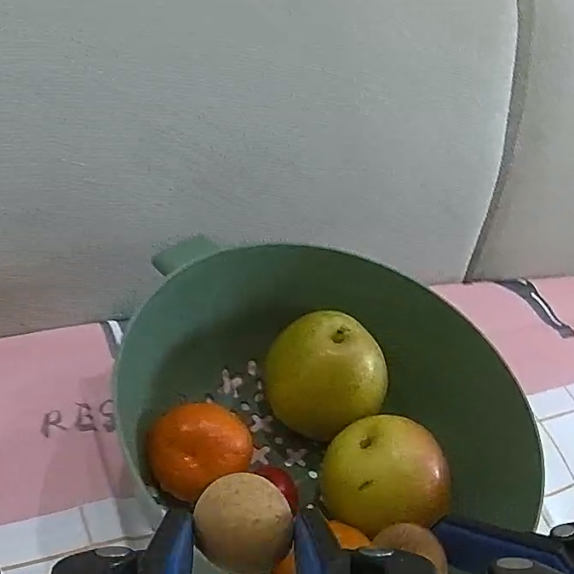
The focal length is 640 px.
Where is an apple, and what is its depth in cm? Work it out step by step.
Position in the image: (386, 473)
Edges: (320, 489), (446, 461)
Size in pixels = sqrt((446 - 320)**2 + (489 - 461)**2) = 129 px
True size ~ 5.8 cm
Distance = focal length * true size / size in pixels = 640 * 5.8 / 129 = 28.8 cm
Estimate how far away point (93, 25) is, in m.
0.273
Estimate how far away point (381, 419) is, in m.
0.284
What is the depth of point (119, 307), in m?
0.361
